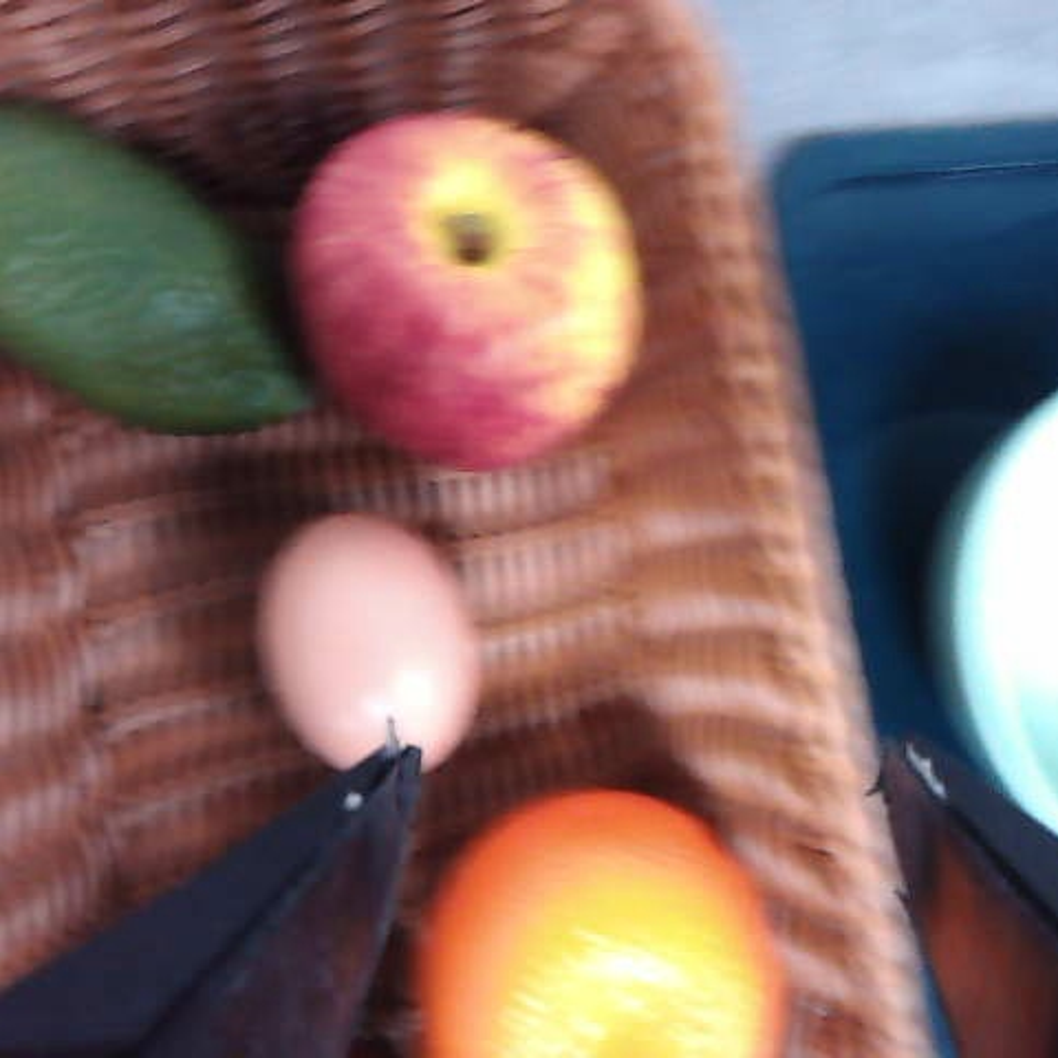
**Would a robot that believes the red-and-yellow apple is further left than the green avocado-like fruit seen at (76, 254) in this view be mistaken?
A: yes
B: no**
A

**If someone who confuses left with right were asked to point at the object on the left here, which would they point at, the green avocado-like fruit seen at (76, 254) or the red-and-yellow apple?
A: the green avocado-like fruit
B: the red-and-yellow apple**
B

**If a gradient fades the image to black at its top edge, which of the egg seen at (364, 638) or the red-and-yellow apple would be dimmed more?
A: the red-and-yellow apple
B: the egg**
A

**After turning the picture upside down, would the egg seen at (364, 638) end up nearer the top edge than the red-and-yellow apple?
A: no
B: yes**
B

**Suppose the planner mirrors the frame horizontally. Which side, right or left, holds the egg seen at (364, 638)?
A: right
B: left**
A

